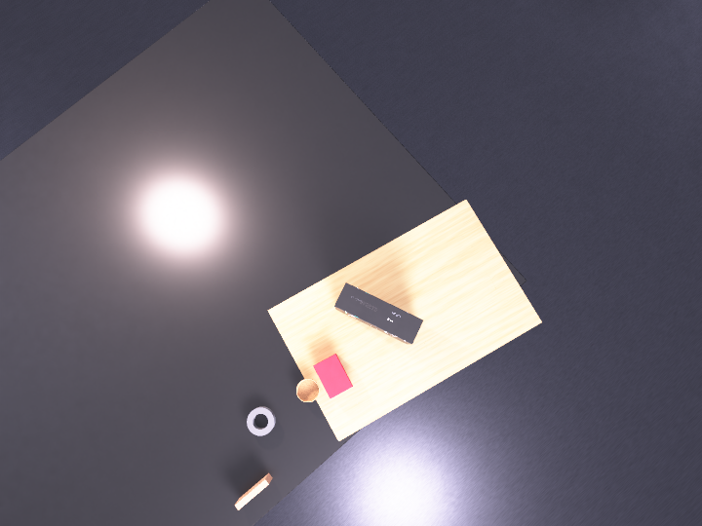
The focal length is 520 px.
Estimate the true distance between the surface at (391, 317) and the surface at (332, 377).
188 mm
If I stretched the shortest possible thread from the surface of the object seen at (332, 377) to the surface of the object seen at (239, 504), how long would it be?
200 mm
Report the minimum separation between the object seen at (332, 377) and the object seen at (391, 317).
84 mm
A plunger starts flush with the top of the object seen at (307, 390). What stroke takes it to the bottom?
18 mm
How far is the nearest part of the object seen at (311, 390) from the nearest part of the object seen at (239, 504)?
164 mm
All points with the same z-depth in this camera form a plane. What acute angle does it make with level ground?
8°
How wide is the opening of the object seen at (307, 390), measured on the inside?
46 mm
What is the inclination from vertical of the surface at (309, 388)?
90°
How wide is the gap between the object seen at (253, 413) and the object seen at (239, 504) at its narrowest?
79 mm
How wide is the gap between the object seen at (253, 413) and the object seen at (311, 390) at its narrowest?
65 mm
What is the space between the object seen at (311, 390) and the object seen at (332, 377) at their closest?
9 mm
